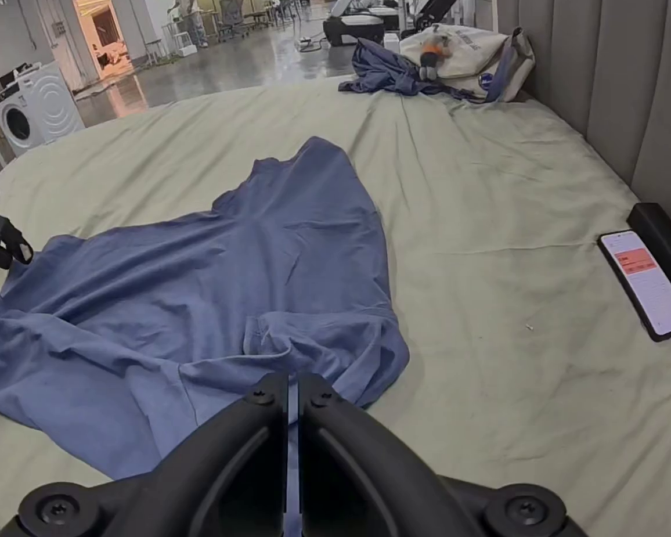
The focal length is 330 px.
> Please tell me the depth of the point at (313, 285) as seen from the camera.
around 33.8 cm
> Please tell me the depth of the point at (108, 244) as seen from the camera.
around 40.9 cm
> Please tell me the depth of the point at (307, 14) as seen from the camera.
around 515.4 cm
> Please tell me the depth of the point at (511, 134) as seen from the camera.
around 53.0 cm
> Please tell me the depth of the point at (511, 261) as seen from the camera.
around 33.9 cm
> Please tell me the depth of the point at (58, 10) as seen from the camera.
around 378.7 cm
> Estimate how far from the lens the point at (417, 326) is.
around 30.1 cm
